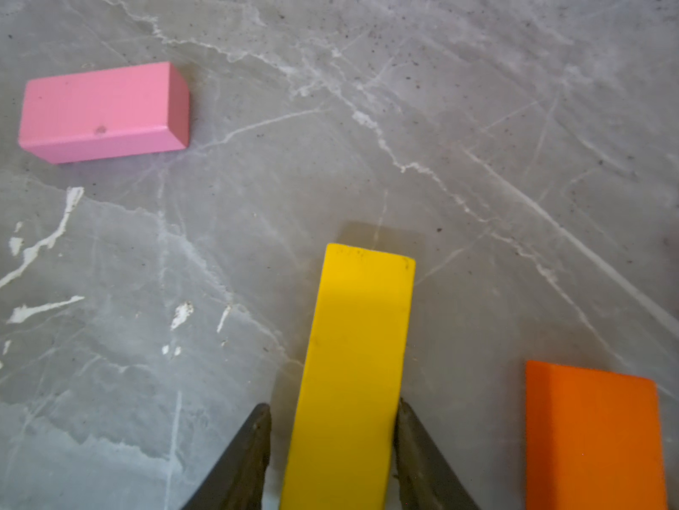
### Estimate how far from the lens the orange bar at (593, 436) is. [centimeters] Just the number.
8.1

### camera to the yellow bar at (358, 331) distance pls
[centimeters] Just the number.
8.6

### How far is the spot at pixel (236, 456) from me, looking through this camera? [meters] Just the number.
0.069

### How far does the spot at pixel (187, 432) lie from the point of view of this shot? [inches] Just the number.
3.8

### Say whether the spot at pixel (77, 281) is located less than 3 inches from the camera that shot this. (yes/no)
no

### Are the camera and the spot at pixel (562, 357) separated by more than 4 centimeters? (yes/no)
yes

